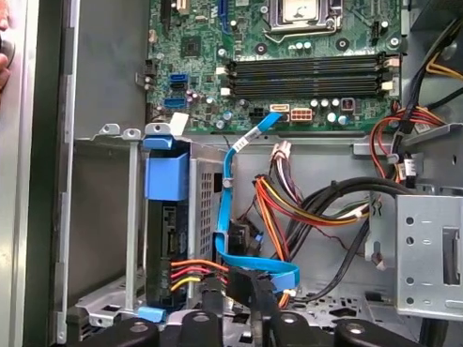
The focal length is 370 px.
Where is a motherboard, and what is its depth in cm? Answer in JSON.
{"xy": [277, 14], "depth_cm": 35.8}
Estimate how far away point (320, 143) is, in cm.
35.5
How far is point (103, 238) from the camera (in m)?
0.32
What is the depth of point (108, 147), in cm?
32.5
